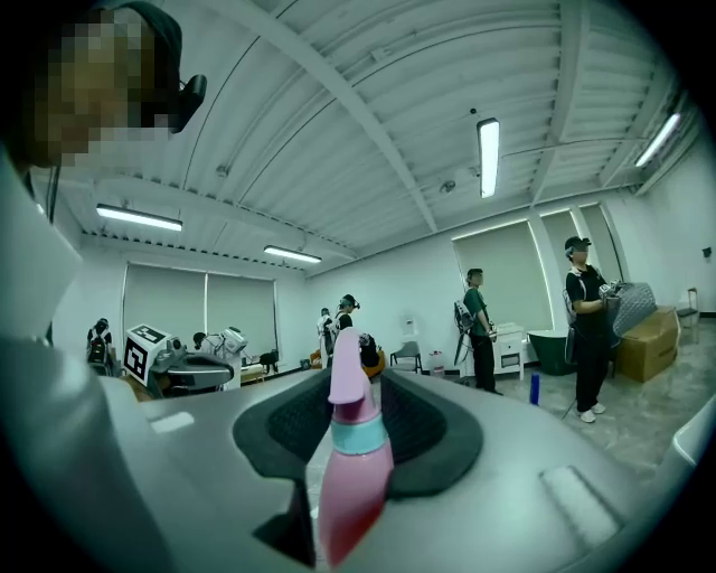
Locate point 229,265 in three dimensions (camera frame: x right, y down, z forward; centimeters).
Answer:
(-300.1, -47.2, 339.3)

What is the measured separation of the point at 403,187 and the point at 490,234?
6.829ft

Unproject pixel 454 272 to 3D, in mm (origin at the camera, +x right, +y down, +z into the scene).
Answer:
(1875, -262, 3027)

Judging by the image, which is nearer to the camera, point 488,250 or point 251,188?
point 251,188

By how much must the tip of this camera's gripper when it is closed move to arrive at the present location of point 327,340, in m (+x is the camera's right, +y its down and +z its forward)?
(-0.623, 1.058, 3.200)

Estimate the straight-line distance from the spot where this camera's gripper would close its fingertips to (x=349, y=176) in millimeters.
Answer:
2164

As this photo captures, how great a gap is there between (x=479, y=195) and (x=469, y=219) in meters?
0.516

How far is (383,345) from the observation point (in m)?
3.655

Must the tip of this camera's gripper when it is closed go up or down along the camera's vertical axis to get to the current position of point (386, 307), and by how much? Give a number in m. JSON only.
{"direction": "down", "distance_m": 0.420}

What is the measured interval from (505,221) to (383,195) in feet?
8.164

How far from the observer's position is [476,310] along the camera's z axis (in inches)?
75.72

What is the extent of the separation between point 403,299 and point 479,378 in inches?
81.00

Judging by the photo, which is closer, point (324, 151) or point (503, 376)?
point (324, 151)

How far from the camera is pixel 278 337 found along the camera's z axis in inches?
164.69

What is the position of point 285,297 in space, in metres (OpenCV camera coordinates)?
(-2.051, 0.316, 4.566)

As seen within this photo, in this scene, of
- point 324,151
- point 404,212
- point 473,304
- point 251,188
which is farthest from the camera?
point 404,212

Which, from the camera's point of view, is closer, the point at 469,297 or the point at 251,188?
the point at 251,188

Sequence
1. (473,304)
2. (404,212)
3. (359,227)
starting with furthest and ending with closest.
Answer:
(359,227) → (404,212) → (473,304)

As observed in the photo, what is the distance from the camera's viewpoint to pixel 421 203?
219.5 centimetres

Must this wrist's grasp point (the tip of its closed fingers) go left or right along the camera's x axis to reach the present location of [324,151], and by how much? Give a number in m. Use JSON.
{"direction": "left", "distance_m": 0.325}

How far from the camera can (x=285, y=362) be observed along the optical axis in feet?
13.618

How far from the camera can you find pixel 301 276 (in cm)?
508.2

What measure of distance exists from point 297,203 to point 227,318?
10.251 ft

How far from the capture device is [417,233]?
126.89 inches

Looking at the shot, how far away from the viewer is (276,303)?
4.309 meters

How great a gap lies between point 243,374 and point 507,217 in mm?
5835

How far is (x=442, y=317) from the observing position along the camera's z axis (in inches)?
120.23
